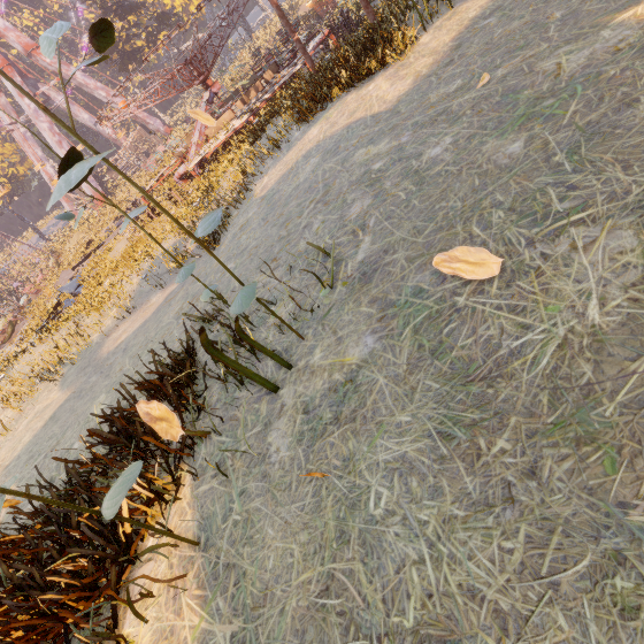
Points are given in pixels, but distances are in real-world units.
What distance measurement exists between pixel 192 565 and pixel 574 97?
13.8 ft

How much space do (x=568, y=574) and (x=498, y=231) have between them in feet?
6.05

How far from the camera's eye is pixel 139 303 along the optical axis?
8.79m

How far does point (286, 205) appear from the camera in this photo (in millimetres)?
5530

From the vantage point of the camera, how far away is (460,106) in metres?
3.84

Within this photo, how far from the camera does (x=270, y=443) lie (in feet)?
8.13

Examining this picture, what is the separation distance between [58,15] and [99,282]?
77.7m

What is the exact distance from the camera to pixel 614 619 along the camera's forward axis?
3.69 ft

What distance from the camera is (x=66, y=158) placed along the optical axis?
2.13 m

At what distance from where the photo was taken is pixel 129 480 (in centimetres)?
193

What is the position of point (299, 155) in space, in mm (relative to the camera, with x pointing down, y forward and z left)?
(-3109, 6770, 407)

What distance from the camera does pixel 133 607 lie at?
214 centimetres

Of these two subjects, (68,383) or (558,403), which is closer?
(558,403)

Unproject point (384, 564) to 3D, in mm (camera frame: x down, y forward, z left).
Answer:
(1037, 1612, -272)

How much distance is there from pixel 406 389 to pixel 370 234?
173cm

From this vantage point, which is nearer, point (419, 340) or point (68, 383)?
point (419, 340)

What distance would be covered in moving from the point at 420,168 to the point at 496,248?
163 cm

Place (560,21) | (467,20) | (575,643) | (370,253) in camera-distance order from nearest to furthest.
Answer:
(575,643), (370,253), (560,21), (467,20)

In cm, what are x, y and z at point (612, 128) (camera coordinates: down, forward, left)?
(-125, 229, -187)

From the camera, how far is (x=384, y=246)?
3.06 m

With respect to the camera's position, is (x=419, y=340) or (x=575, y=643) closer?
(x=575, y=643)

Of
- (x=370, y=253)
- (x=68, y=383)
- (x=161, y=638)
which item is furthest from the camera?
(x=68, y=383)

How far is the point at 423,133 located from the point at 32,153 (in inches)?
2282
